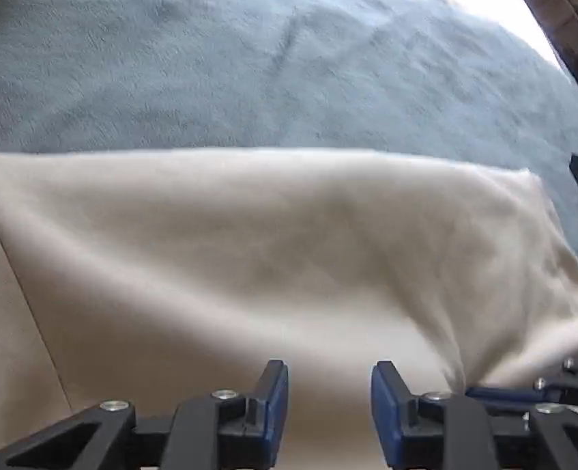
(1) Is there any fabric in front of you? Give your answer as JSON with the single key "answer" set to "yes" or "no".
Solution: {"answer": "yes"}
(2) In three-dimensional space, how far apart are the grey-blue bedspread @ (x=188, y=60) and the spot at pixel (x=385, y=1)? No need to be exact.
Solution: 283 mm.
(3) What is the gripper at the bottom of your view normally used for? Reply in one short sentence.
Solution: It is used for grasping and holding objects.
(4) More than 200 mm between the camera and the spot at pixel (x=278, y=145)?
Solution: Yes.
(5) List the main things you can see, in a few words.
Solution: beige cloth, grey-blue cloth, dark gripper fingers
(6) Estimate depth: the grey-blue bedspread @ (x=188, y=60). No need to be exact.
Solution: 317 mm.
